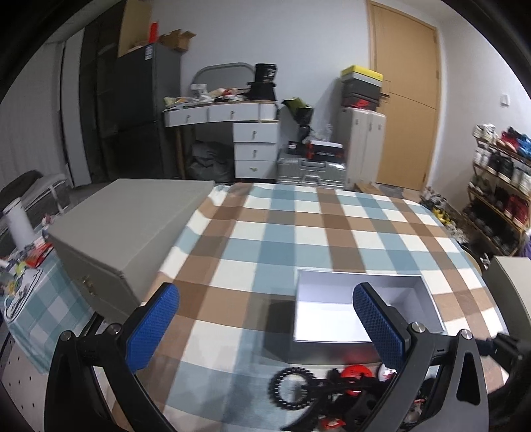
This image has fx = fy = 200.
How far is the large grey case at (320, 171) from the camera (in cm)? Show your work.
True size: about 45.0 cm
Opposite edges: (277, 168), (345, 174)
Size in the image = sqrt((345 - 277)^2 + (174 - 168)^2) = 68 px
Distance from the camera = focal length * true size / size in the image = 200 * 45.0 / 68 = 132.4 cm
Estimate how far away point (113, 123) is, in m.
1.409
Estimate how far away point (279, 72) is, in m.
1.468
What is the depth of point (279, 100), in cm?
162.3
